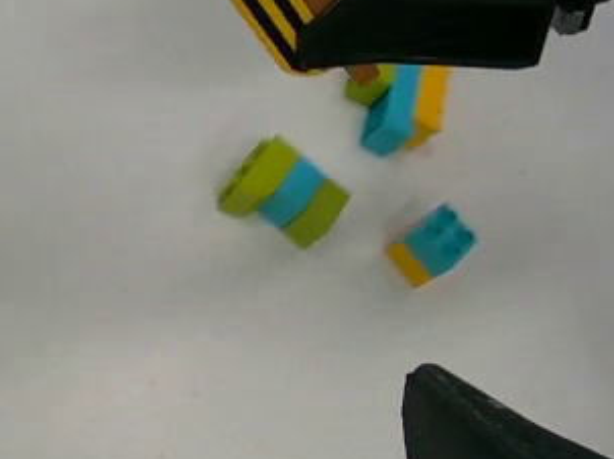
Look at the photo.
1. So which is further, the surface at x=259, y=451 or the surface at x=167, y=72?
The surface at x=167, y=72.
2. What is the true 3D distance from the surface at x=468, y=128 to the surface at x=387, y=234? In mm, please.
121 mm.
3. Would the surface at x=468, y=128 be farther from the viewpoint than the surface at x=240, y=242? Write 1 for yes and 0 for no.
1
4. Determine whether the surface at x=346, y=328 is positioned at a distance of less than 300 mm from the camera. Write 1 for yes and 0 for no.
0
5. The surface at x=387, y=234 is how far from the camera? In mm, please.
521 mm.
